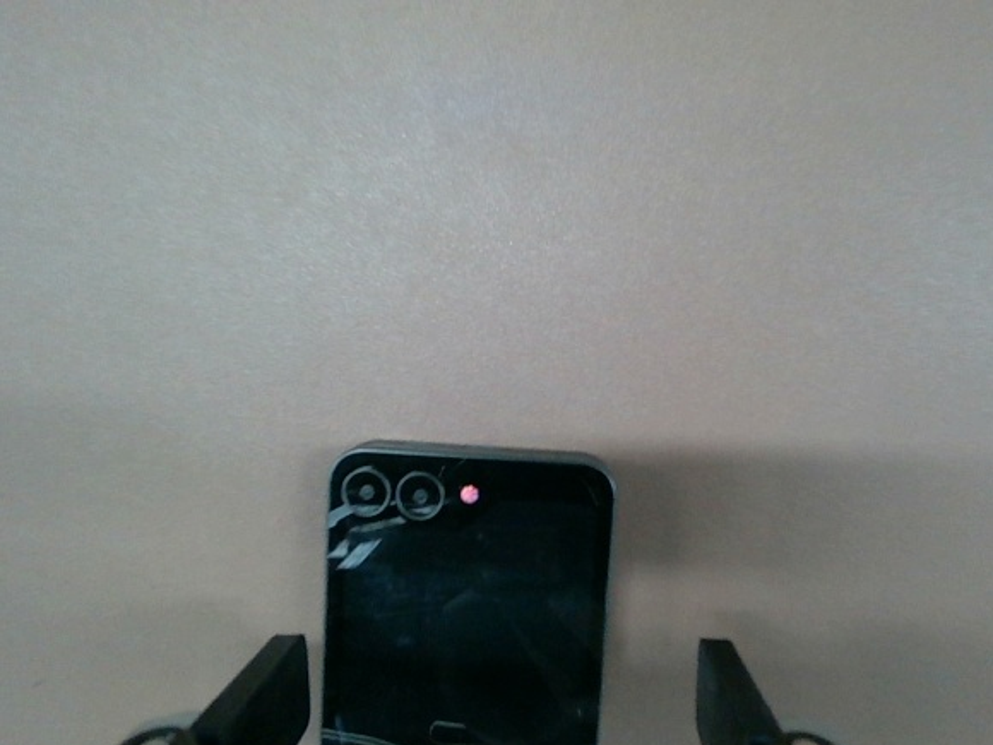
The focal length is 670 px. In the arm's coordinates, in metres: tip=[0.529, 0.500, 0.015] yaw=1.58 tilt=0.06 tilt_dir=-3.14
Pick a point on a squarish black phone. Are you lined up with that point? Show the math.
Squarish black phone: at (466, 600)
Going straight down, the gripper lands at: (508, 654)
Error right in the image ≈ -0.010 m
Error up in the image ≈ 0.015 m
Image right, in the arm's axes = (cos(yaw), sin(yaw)) = (cos(1.58), sin(1.58)) = (-0.009, 1.000)
Image up, in the arm's axes = (-sin(yaw), cos(yaw)) = (-1.000, -0.009)
Move = error right × image right + error up × image up = -0.010 × (-0.009, 1.000) + 0.015 × (-1.000, -0.009) = (-0.015, -0.010) m
Target = tip + move = (0.529, 0.500) + (-0.015, -0.010) = (0.514, 0.490) m
Distance to move = √((-0.015)² + (-0.010)²) = 0.018 m
Lined up (within 0.02 m)? 0.018 < 0.02, so yes
